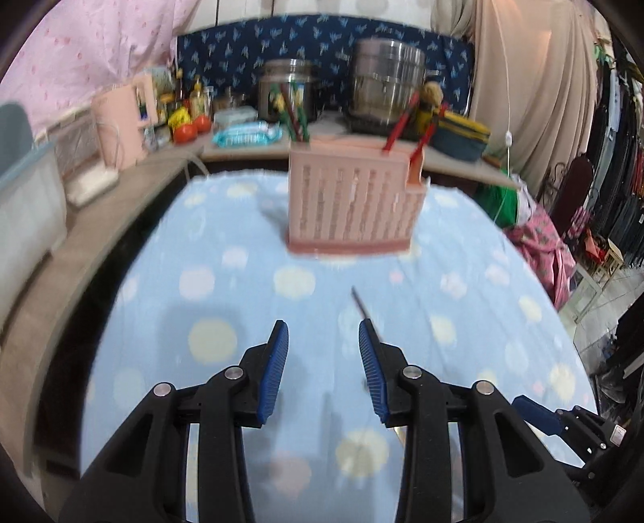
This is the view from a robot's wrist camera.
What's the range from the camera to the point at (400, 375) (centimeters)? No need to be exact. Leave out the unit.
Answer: 8
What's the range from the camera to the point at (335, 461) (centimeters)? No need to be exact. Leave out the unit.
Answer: 16
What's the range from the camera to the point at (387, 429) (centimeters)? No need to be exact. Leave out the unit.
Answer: 18
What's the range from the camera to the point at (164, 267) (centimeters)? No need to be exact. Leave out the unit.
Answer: 29
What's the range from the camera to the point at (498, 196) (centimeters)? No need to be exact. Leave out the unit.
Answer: 80
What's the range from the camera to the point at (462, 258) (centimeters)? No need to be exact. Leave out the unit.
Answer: 36
